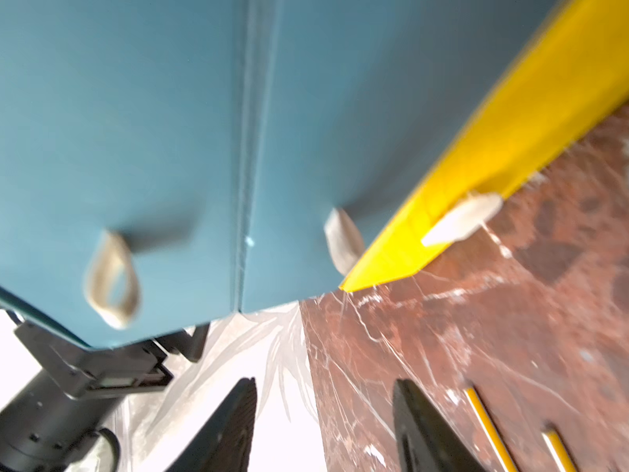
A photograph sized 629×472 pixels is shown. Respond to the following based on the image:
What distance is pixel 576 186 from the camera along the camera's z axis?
0.404ft

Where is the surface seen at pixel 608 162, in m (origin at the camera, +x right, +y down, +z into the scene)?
(0.129, -0.030, 0.112)

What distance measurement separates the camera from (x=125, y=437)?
480 millimetres

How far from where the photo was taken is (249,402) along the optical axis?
3.40 inches

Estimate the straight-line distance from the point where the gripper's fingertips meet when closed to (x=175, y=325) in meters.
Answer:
0.10

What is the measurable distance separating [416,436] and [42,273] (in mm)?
113

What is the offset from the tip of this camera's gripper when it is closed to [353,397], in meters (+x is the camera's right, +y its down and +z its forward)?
(0.051, 0.160, 0.276)

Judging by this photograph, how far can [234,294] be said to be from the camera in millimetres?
139

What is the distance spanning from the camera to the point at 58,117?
4.6 cm

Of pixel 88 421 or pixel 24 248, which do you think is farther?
pixel 88 421

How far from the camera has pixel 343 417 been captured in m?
0.41

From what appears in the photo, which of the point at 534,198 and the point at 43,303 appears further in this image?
the point at 534,198

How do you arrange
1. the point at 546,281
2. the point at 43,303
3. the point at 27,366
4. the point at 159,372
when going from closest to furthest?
1. the point at 43,303
2. the point at 546,281
3. the point at 159,372
4. the point at 27,366

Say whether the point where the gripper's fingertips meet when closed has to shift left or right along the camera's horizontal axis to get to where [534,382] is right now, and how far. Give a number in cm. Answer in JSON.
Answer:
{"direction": "right", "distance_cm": 12.5}

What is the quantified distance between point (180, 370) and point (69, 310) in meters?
0.51

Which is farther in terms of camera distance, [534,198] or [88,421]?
[88,421]

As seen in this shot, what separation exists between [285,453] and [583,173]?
2.170 feet

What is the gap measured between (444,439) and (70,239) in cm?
10.4

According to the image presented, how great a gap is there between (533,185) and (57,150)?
18.8 cm

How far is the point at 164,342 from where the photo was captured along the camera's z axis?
0.26 metres

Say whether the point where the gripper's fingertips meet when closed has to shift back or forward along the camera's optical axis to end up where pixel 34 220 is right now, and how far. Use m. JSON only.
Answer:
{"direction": "back", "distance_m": 0.034}

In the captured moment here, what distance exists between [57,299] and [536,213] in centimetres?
21.6

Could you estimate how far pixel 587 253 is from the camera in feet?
0.40

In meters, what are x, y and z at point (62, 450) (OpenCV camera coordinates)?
(-0.163, 0.130, 0.177)

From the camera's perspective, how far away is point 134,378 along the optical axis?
0.627 feet

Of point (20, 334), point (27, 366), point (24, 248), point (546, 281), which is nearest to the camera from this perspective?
point (24, 248)

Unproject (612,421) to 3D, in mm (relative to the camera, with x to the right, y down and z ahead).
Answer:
(142, 82, 120)
